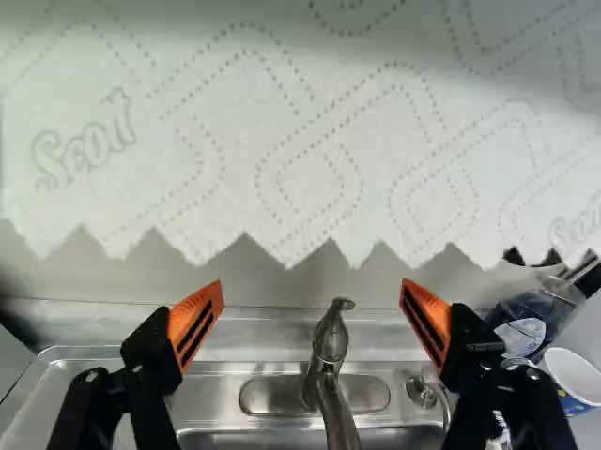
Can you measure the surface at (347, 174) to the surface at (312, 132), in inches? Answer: About 0.7 inches.
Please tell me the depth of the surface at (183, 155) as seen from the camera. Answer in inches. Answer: About 2.5 inches.
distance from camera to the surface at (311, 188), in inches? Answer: About 2.8 inches.
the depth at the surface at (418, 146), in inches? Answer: About 2.8 inches.
